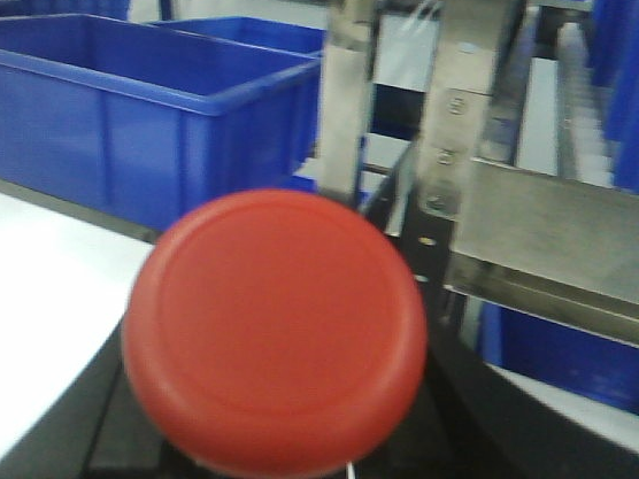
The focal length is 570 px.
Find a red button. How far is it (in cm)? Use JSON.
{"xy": [275, 341], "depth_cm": 7.4}
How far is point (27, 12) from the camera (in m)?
1.107
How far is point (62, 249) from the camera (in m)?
0.555
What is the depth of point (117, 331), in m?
0.097
